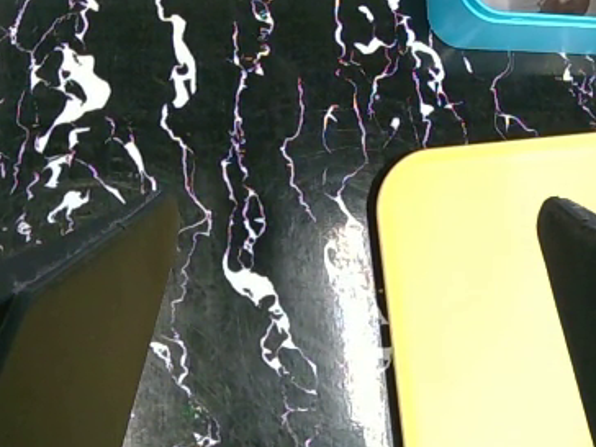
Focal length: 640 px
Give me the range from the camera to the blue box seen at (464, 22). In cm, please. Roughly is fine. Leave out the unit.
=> 35
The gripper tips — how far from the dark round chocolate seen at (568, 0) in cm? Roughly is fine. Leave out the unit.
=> 29
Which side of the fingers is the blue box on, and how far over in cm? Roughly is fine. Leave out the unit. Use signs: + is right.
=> 5
